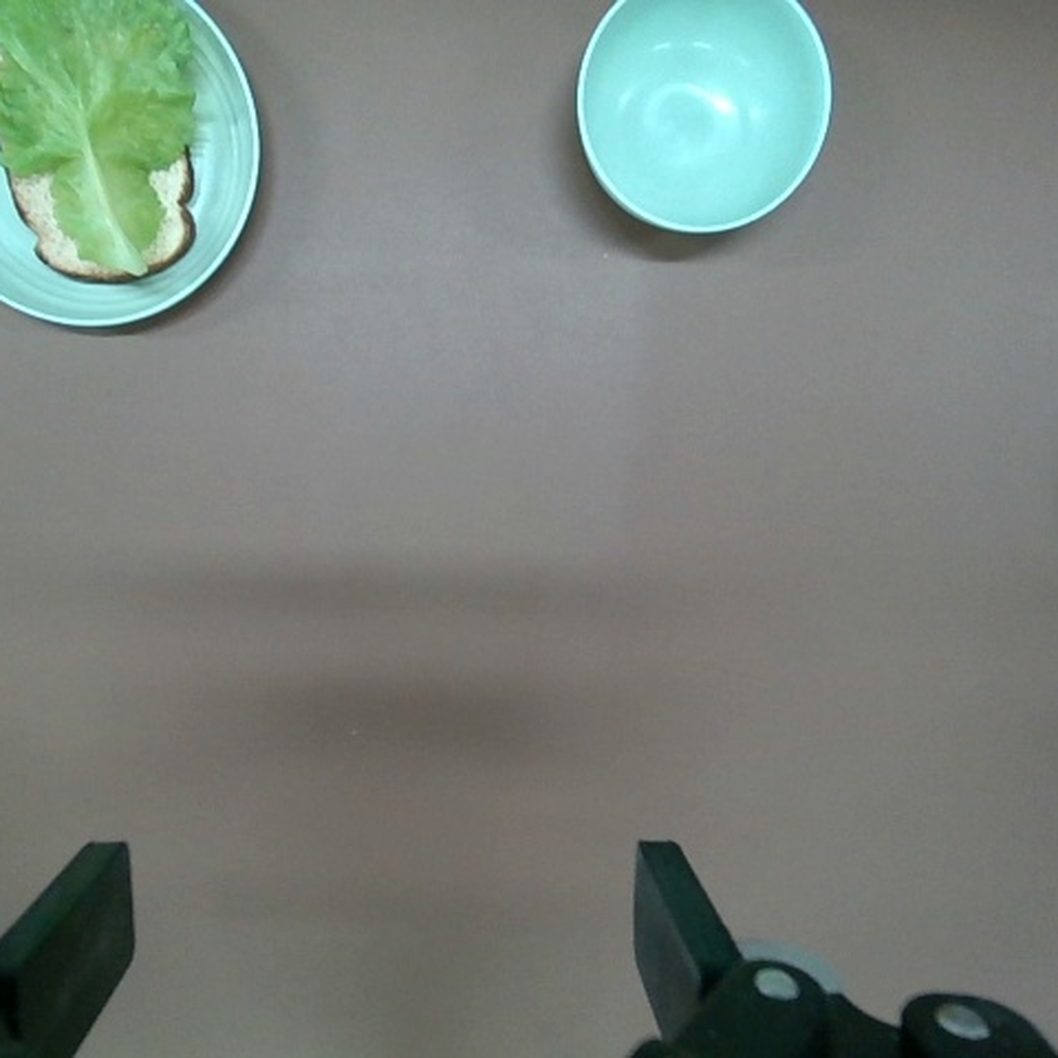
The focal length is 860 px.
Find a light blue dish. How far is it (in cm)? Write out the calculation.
Pixel: (704, 93)
Endpoints: (578, 116), (827, 116)
Apparent size = 827 - 578 = 249 px
Actual size ≈ 13.2 cm
Depth = focal length · actual size / apparent size = 860 · 13.2 / 249 = 45.6 cm
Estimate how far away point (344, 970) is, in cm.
58.4
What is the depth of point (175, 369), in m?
0.52
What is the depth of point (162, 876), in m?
0.57
